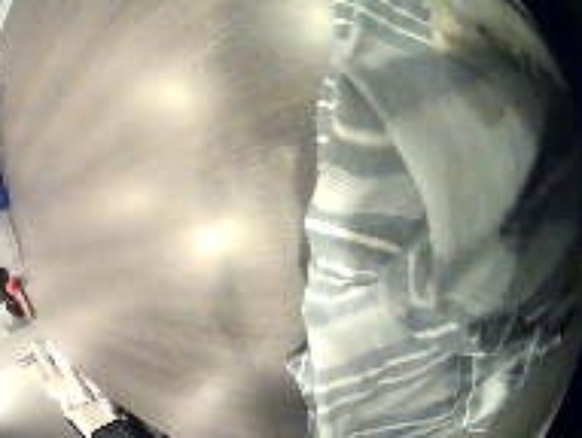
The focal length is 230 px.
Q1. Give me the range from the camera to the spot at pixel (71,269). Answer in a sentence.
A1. The z-distance from the camera to the spot at pixel (71,269) is 0.242 m.

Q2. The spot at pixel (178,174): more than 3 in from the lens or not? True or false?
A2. True.

